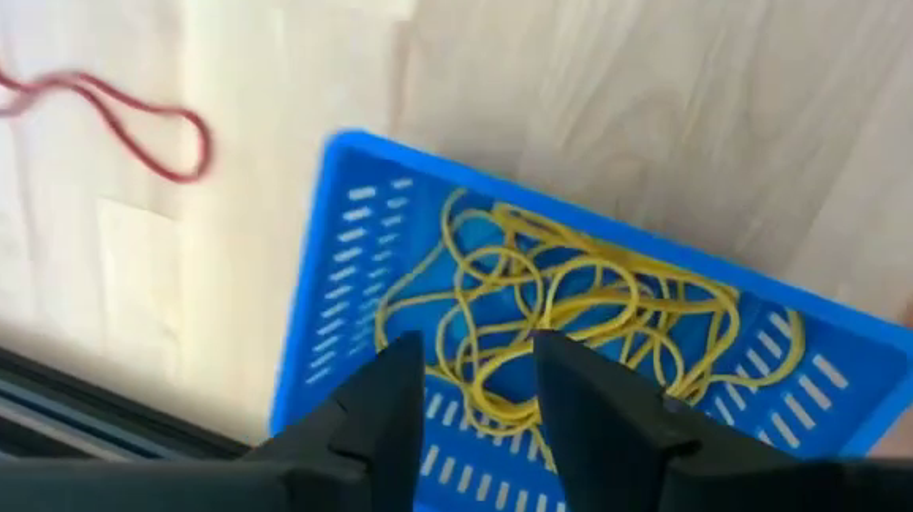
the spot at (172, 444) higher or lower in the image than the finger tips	Lower.
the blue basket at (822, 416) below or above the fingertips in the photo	Below.
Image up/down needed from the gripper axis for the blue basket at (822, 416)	Down.
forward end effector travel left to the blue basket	0.6 inches.
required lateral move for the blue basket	Right.
